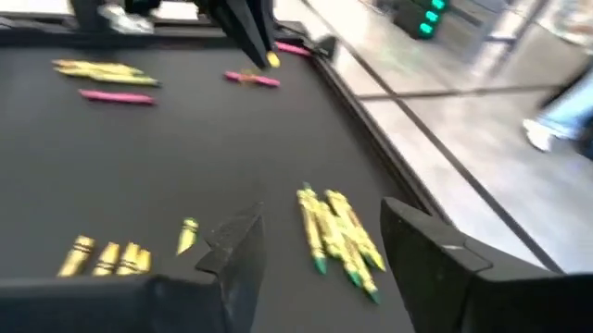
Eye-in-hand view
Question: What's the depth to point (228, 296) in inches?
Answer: Around 2.5 inches.

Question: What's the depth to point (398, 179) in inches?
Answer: Around 14.6 inches.

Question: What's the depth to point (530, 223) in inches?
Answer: Around 60.7 inches.

